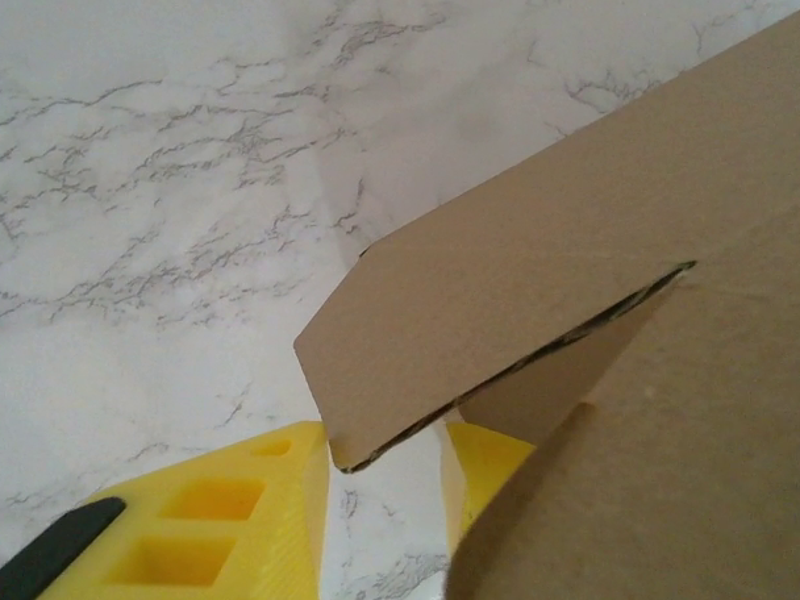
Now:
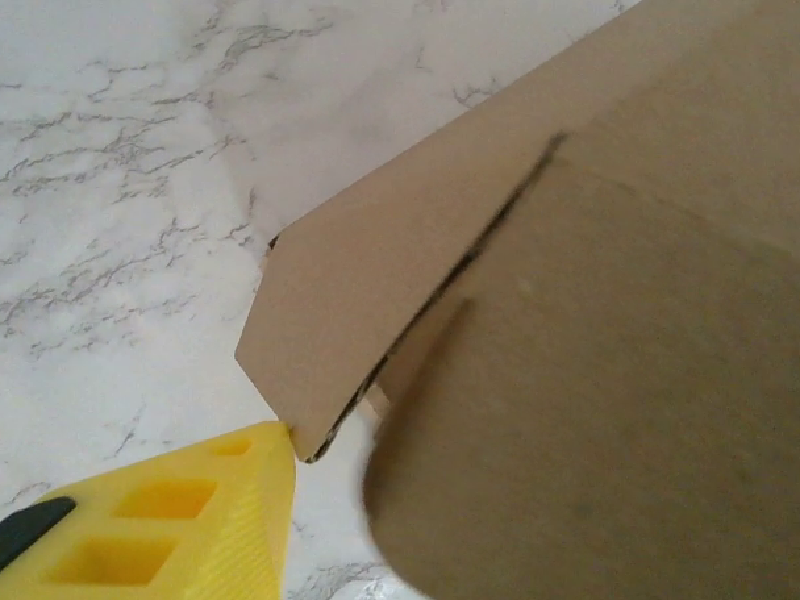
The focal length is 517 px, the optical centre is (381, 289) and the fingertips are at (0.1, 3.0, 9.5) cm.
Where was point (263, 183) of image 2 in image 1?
[372, 174]
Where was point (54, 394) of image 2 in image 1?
[175, 363]
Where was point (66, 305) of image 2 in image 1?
[189, 282]
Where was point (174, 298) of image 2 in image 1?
[283, 281]
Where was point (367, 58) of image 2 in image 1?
[478, 52]
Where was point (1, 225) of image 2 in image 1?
[139, 207]
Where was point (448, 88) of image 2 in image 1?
[559, 82]
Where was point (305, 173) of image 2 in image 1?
[412, 165]
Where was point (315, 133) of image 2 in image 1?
[423, 126]
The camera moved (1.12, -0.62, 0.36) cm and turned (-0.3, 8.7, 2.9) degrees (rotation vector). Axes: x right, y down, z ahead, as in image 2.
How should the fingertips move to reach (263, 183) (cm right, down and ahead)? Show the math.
Same point in image 1: (372, 174)
Lens distortion: small
Corrected for the turn = (372, 174) rotated by (0.3, -8.7, -2.9) degrees = (287, 172)
Shift in x = 287 − 263 = 24 px
Pixels from centre = 287 − 381 = -94 px
Depth = (focal length × move right − pixels from centre × move ahead) ÷ shift = (517 × 1.12 − (-94) × 0.36) ÷ 24 = (579.04 − (-33.84)) ÷ 24 = 612.88 ÷ 24 = 25.5 cm
Right of the camera = (x − centre x) × depth ÷ focal length = (263 − 381) × 25.5 ÷ 517 = -5.8 cm
Down from the camera = (y − centre y) × depth ÷ focal length = (183 − 289) × 25.5 ÷ 517 = -5.2 cm
Offset = (right, down, depth) − fingertips = (-5.8, -5.2, 25.5) − (0.1, 3.0, 9.5) = (-5.9, -8.2, 16.0) cm
If I closed now, would that point be between the fingertips? no
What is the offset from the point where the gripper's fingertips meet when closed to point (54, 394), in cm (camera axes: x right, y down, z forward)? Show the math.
Same point in image 1: (175, 363)
Lens distortion: small, but there's too little parallax to triangulate reliably
Depth ≈ 22.2 cm
Right of the camera ≈ -14.2 cm
Down from the camera ≈ 4.5 cm
Offset = (right, down, depth) − fingertips = (-14.2, 4.5, 22.2) − (0.1, 3.0, 9.5) = (-14.3, 1.5, 12.7) cm
If I closed now, would that point be between the fingertips? no
